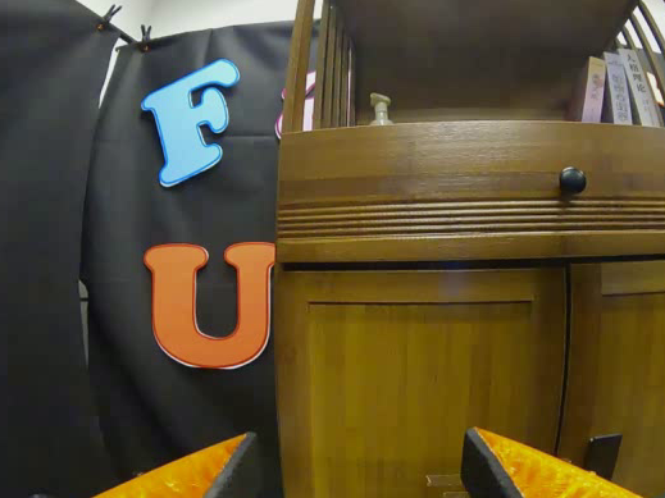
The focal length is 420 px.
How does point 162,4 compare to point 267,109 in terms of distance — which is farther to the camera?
point 162,4

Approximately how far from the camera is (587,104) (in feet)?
1.748

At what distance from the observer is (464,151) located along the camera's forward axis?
35.3 centimetres

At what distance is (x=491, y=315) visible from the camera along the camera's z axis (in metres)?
0.337

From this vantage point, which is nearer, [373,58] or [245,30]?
[373,58]

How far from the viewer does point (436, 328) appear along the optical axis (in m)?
0.344

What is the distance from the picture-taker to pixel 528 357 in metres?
0.328

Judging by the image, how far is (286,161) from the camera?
0.388 metres

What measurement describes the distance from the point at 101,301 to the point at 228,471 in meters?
0.827

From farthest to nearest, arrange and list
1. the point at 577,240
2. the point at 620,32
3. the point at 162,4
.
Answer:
the point at 162,4, the point at 620,32, the point at 577,240

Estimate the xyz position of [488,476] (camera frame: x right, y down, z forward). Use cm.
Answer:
(4.7, 8.2, 10.3)

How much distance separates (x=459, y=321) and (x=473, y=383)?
68 millimetres

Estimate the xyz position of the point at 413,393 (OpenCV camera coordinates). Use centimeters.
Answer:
(7.1, 14.9, 34.5)

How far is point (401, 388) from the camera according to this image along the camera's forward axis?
0.347m

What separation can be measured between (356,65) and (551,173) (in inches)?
23.48

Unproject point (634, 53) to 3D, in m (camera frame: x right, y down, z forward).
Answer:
(0.538, -0.417, 0.513)

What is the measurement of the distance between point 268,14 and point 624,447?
65.41 inches

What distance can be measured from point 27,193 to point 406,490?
848mm

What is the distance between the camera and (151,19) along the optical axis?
140.0 cm

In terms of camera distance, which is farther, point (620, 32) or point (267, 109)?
point (267, 109)

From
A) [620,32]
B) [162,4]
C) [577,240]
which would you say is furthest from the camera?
[162,4]

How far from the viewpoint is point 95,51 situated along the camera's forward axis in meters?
0.785

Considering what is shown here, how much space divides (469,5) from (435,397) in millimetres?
728
